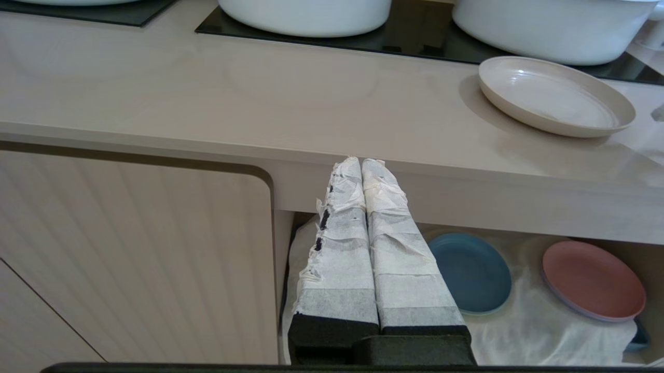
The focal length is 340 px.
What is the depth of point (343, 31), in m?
0.54
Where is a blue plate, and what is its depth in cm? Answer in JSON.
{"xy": [469, 271], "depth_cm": 77.3}
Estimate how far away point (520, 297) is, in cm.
73.6
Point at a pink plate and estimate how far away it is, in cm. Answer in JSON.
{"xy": [594, 279], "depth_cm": 76.9}
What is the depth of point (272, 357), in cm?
70.7
